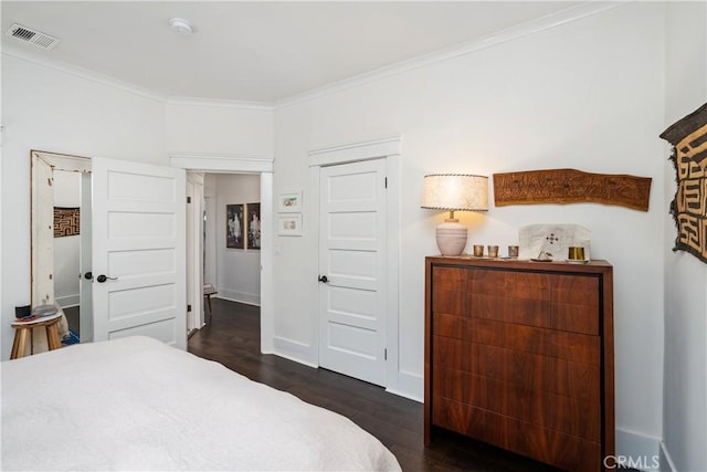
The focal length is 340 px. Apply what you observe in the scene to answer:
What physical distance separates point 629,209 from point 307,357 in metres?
2.92

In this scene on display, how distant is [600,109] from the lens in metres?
2.05

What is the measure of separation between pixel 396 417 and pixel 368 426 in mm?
238

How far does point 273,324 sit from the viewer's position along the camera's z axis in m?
3.76

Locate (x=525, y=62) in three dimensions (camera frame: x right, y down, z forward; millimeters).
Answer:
(1174, -1185, 2299)

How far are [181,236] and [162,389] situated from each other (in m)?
2.53

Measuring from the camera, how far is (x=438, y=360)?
2137 mm

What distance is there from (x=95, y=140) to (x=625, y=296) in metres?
4.27

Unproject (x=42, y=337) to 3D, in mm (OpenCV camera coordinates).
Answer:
(-2472, 808, 2674)

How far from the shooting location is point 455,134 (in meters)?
2.57

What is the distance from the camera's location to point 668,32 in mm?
1838

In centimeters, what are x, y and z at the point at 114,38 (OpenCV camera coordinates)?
(-175, -144, 246)

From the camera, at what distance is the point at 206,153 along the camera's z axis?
11.9 feet

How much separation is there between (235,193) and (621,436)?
614 centimetres

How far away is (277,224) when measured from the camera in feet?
12.2

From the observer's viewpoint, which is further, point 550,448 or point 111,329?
point 111,329

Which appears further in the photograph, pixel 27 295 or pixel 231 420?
pixel 27 295

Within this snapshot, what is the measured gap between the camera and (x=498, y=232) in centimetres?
237

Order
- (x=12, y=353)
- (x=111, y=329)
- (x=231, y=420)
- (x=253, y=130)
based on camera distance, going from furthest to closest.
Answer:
1. (x=253, y=130)
2. (x=111, y=329)
3. (x=12, y=353)
4. (x=231, y=420)

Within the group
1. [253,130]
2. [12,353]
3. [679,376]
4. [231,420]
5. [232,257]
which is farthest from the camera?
[232,257]

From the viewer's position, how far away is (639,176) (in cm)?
195

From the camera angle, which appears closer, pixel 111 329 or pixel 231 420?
pixel 231 420

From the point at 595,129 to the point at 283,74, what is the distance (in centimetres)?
248
